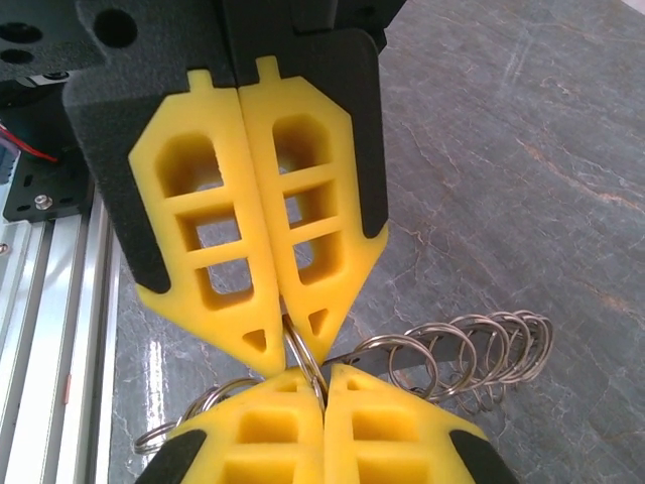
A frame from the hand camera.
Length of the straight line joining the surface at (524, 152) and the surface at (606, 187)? 77 mm
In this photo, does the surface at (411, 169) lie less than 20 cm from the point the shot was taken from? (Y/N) N
